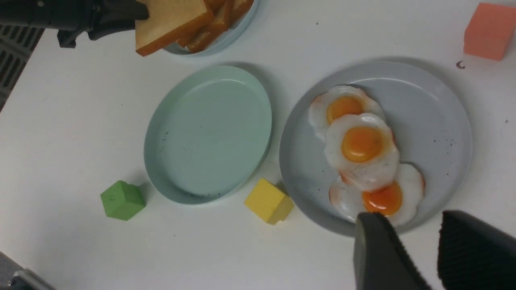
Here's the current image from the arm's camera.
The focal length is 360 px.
Prompt: How far does the camera sit from the pale mint-green plate at 208,135 in m? Round it.
Response: 0.47 m

Prompt: To pick up the yellow cube at 267,201, how wide is it across in m? Round it.
Response: 0.05 m

Prompt: What distance separates the yellow cube at 267,201 from the camera in m? Round it.
Response: 0.37 m

Prompt: Which is farther away in this picture, the green cube at 122,198 or the grey-blue plate at 421,106?
Response: the green cube

